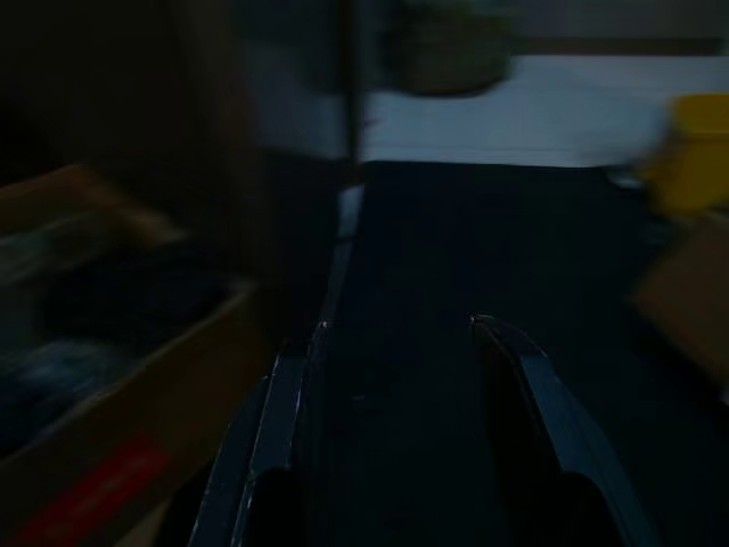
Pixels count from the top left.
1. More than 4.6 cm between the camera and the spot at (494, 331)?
Yes.
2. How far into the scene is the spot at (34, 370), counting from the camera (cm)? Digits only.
37.4
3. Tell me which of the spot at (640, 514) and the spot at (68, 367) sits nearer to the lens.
spot at (640, 514)
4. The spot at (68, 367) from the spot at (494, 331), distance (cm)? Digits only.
39.2
